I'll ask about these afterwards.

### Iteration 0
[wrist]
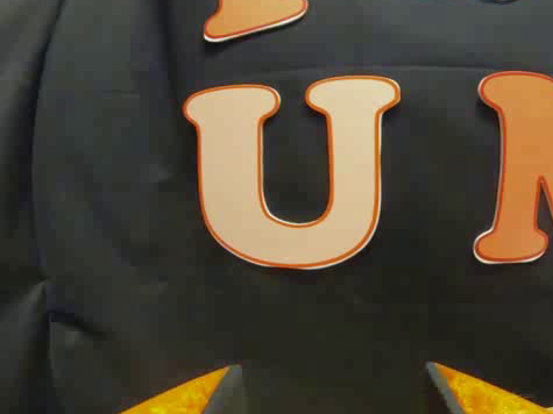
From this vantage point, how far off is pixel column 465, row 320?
49.6 cm

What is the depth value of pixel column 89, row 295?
55.9 cm


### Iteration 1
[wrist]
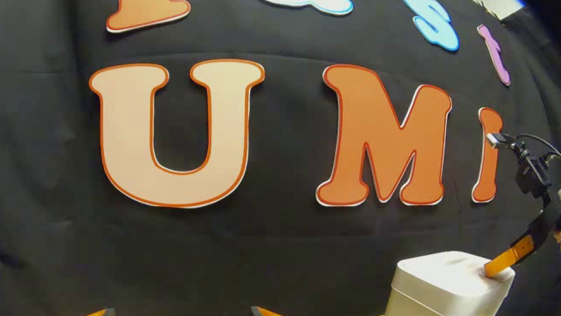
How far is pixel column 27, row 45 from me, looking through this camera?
36.3 cm

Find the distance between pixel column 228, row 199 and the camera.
50.1 cm

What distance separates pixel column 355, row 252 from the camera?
56.7 cm

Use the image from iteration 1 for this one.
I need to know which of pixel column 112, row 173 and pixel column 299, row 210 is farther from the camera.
Pixel column 299, row 210


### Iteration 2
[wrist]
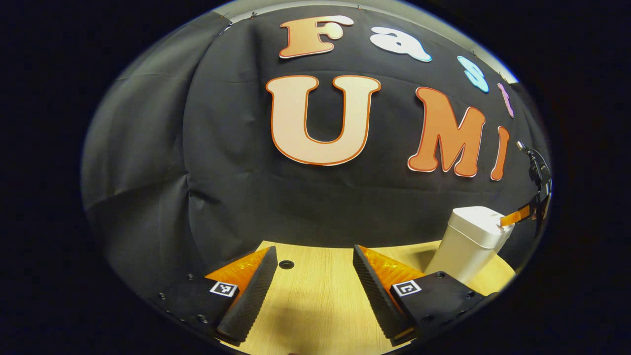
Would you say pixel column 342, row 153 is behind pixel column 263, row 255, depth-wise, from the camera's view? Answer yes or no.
Yes

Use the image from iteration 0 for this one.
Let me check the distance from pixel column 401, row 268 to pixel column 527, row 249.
19.5 cm

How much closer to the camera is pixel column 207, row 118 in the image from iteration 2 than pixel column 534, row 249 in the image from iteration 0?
9.6 cm

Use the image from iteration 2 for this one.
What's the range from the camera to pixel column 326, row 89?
40.0 cm

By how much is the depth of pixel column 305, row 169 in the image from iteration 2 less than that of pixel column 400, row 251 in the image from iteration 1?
7.8 cm

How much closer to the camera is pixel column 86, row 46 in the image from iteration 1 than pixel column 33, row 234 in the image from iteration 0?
9.1 cm

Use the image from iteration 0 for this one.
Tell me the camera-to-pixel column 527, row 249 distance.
44.6 cm

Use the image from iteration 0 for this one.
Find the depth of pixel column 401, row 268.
51.2 cm

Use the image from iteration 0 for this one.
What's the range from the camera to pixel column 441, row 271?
49.9 cm

